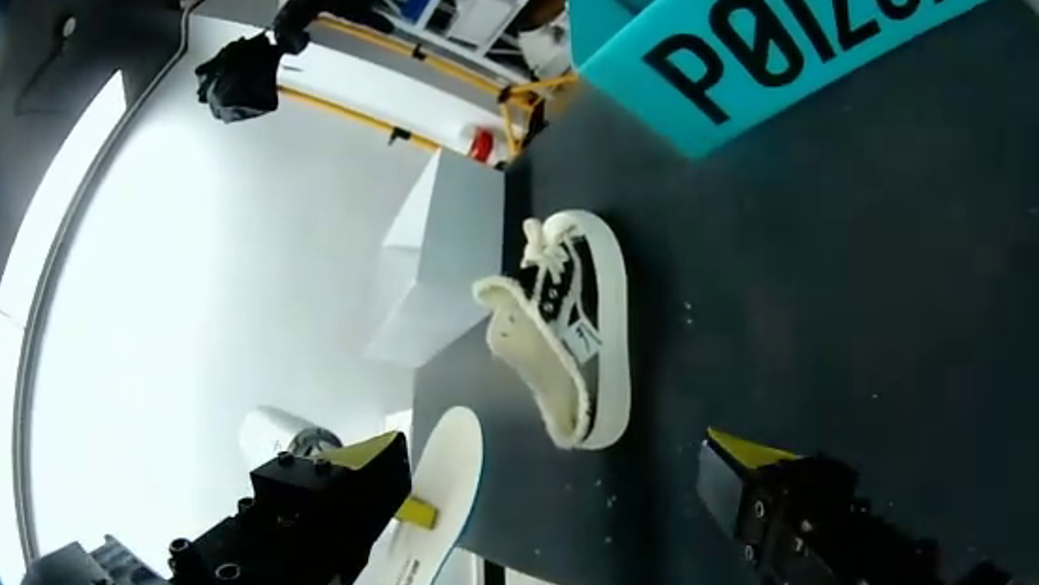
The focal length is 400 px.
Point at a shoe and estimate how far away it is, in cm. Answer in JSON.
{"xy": [560, 313], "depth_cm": 35.4}
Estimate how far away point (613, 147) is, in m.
0.48
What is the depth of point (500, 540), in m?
0.46
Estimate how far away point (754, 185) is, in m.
0.30
